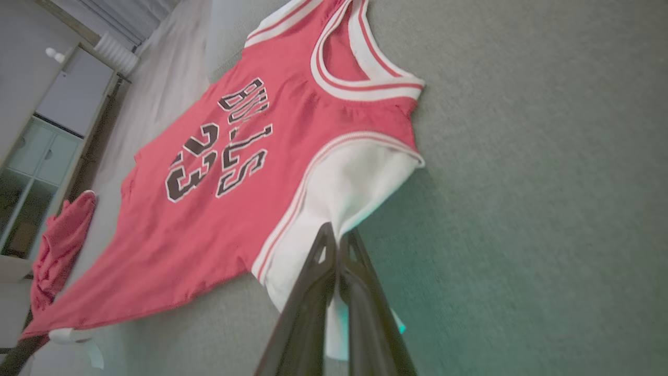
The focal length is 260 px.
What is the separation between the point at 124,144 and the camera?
1820 millimetres

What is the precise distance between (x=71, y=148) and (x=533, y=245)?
2.684m

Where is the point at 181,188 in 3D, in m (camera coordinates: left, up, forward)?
(0.177, 0.024, 0.295)

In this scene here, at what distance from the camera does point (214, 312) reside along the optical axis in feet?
0.751

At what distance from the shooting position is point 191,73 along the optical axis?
1.658 meters

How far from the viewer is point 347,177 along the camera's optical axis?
5.35 inches

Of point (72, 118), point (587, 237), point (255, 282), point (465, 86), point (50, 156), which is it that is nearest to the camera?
point (587, 237)

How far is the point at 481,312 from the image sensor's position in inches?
5.40

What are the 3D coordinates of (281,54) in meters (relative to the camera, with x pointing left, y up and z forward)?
(0.063, 0.184, 0.303)

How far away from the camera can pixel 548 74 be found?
15.3 centimetres

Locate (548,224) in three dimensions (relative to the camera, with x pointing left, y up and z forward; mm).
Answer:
(-112, -8, 132)

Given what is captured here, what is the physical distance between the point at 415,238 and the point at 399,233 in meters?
0.011

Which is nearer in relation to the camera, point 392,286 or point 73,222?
point 392,286

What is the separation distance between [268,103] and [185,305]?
0.724ft

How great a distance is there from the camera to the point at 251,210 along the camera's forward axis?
22.6 cm

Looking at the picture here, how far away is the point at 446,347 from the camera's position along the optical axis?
14.2 cm

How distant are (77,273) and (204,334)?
362 millimetres

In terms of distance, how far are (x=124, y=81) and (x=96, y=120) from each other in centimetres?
85.4

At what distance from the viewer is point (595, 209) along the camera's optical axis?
12.4 cm

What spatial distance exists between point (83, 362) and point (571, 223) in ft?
1.732

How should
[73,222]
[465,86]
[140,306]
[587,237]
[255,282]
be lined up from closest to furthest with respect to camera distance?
[587,237], [465,86], [255,282], [140,306], [73,222]

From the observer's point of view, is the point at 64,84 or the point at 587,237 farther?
the point at 64,84
